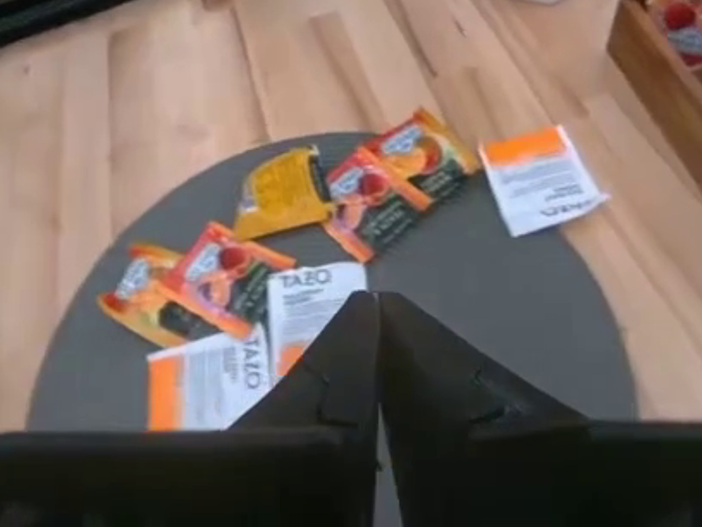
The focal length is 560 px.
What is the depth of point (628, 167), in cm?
37.4
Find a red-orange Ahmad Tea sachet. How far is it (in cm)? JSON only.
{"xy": [217, 279], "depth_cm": 38.2}
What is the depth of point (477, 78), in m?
0.444
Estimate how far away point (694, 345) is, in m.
0.307
